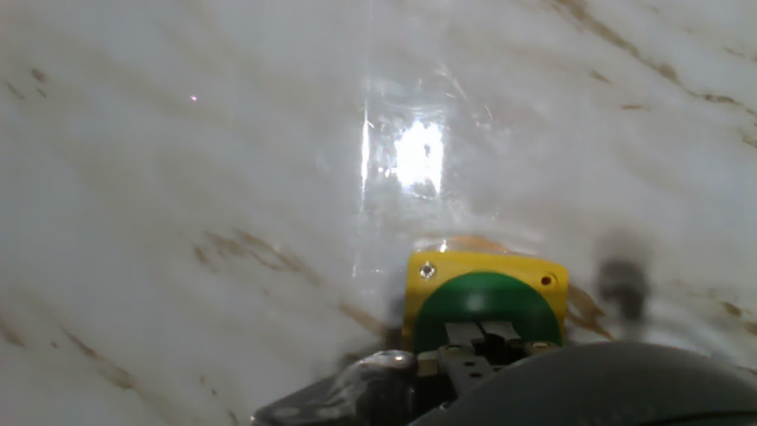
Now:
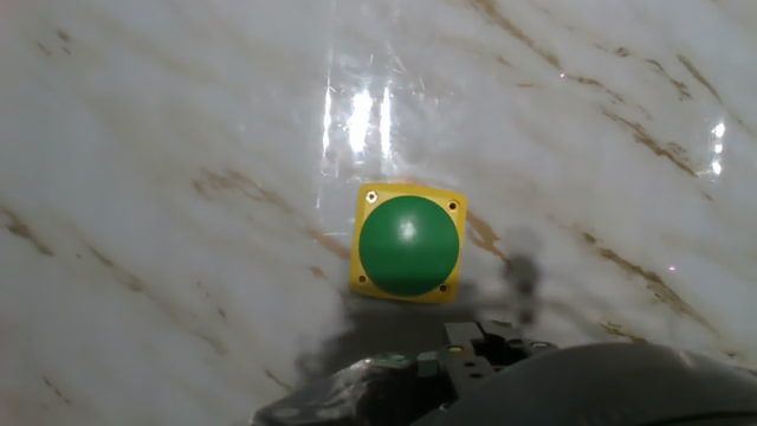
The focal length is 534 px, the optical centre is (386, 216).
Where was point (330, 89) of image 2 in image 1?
[368, 124]
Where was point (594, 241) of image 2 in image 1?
[739, 314]
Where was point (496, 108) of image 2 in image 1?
[590, 139]
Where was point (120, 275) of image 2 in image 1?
[103, 370]
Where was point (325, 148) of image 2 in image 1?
[363, 200]
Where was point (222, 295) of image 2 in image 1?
[232, 396]
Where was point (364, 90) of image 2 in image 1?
[412, 123]
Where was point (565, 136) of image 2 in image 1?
[691, 174]
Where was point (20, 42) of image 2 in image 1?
out of view
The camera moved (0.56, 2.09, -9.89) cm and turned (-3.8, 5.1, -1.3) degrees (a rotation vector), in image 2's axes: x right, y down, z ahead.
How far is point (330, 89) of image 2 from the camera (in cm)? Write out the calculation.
Match in image 1: (368, 124)
Lens distortion: small
Without the rotation = (368, 124) rotated by (3.8, -5.1, 1.3) degrees = (322, 85)
Parallax in x = 322 − 330 = -8 px, too small to triangulate
Depth ≈ 39.8 cm
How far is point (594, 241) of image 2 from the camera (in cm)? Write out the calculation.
Match in image 1: (739, 314)
Lens distortion: small
Without the rotation = (739, 314) rotated by (3.8, -5.1, 1.3) degrees = (670, 281)
Parallax in x = 670 − 594 = 76 px
Pixels from centre = 670 − 386 = 284 px
Depth = (focal length × move right − pixels from centre × move ahead) / parallax = (534 × 0.56 − 284 × (-9.89)) / 76 = (299.04 − (-2808.76)) / 76 = 3107.8 / 76 = 40.9 cm
